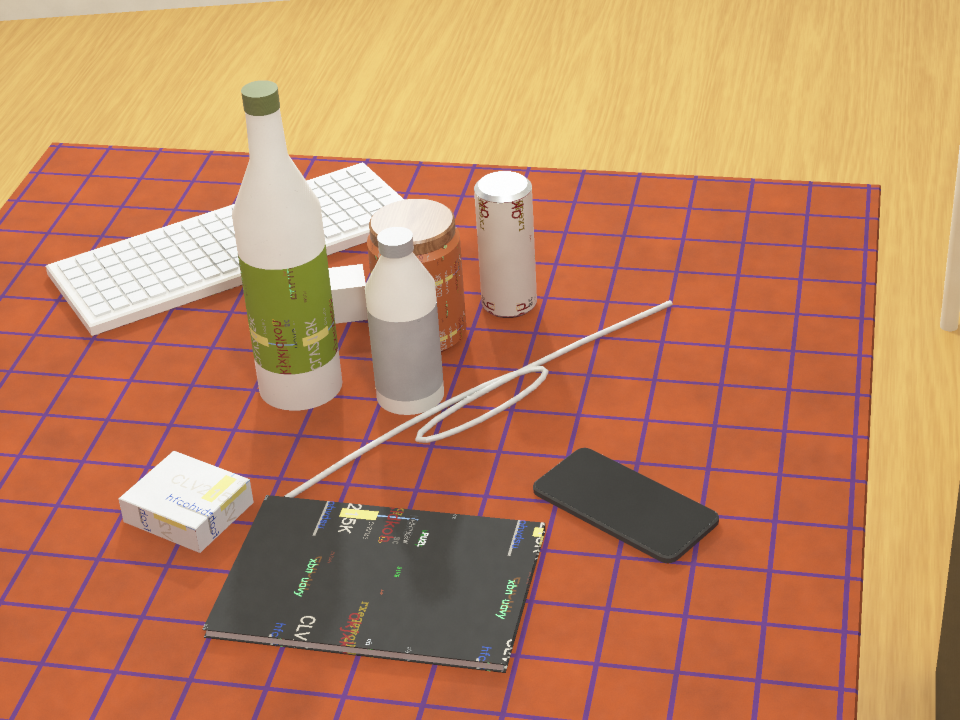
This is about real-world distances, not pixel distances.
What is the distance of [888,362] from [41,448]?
1585mm

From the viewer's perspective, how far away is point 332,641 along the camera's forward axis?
1.386 m

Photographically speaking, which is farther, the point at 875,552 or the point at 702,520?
the point at 875,552

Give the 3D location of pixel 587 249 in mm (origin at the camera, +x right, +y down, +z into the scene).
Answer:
(107, -110, 1830)

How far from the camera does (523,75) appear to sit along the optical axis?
3.680m

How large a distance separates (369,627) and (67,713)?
23.2 centimetres

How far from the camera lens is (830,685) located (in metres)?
1.334

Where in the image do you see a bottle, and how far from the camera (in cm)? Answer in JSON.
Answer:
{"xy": [403, 327], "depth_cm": 157.0}

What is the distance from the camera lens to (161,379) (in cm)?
169.0

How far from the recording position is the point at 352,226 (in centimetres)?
185.8

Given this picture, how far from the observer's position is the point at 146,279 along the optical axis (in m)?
1.799

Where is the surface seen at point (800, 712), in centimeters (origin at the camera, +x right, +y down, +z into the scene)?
(23.0, 25.3, 131.4)

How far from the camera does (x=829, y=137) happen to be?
3.408 metres

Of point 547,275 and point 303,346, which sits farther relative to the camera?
point 547,275

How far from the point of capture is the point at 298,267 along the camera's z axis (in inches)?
61.26

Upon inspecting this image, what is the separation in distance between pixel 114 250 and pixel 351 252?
23.8 centimetres

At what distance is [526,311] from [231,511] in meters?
0.376

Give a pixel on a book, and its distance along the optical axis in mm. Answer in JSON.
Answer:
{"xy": [380, 583], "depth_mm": 1435}

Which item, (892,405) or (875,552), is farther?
(892,405)
